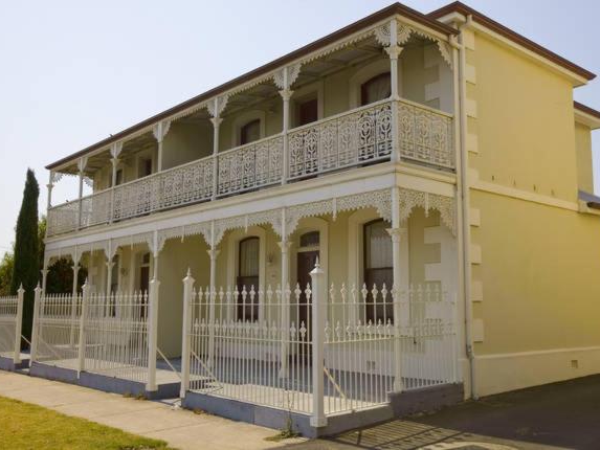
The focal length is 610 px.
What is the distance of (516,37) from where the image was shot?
1289 cm

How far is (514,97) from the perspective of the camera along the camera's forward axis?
13.1 metres

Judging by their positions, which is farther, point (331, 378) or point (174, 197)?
point (174, 197)

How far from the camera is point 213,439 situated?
25.6ft

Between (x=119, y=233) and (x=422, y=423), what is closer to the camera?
(x=422, y=423)

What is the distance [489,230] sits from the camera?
1170cm

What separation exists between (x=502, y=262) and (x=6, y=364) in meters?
12.5

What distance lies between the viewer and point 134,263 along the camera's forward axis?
800 inches

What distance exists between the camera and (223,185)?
568 inches

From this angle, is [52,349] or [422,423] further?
[52,349]

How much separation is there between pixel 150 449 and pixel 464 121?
7928mm

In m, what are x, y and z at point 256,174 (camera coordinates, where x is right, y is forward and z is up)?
(-0.96, 13.30, 1.11)

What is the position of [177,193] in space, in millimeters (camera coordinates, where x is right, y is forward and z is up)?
(-3192, 15919, 833)

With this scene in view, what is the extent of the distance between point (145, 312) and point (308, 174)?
157 inches

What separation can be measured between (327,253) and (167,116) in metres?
6.03

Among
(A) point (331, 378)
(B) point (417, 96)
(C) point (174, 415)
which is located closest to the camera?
(A) point (331, 378)

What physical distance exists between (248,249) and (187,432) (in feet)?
27.9

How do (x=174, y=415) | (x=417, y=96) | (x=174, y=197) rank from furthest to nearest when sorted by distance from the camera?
(x=174, y=197) → (x=417, y=96) → (x=174, y=415)

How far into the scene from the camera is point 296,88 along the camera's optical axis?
583 inches

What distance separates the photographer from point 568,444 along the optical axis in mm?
7267

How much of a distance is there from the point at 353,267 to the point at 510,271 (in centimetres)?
316

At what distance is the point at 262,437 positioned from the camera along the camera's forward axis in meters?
7.78

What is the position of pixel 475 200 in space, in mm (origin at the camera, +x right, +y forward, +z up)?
(3344, 11520, 468)
